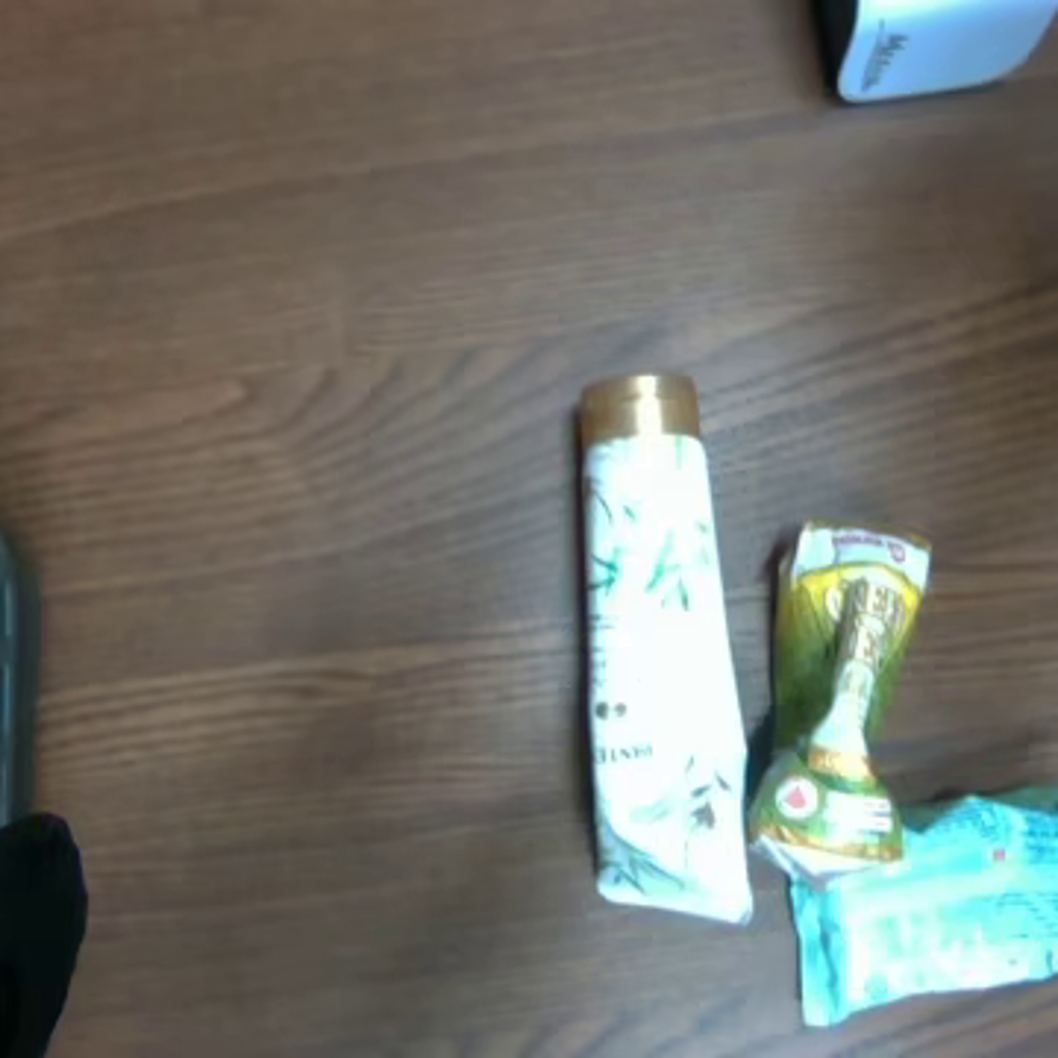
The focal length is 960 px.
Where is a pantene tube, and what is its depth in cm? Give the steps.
Pixel: (665, 706)
Edge pixels: (642, 376), (679, 909)
Size in the image = √((679 - 642)² + (909 - 376)²) = 534 px
Physical size ≈ 20.3 cm
Depth = focal length × physical size / size in the image = 960 × 20.3 / 534 = 36.5 cm
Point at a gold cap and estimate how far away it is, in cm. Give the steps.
Pixel: (633, 407)
Edge pixels: (579, 413), (699, 403)
Size in the image = √((699 - 579)² + (413 - 403)²) = 120 px
Physical size ≈ 4.8 cm
Depth = focal length × physical size / size in the image = 960 × 4.8 / 120 = 38.4 cm
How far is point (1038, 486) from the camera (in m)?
0.419
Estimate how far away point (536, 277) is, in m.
0.427
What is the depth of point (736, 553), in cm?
41.3
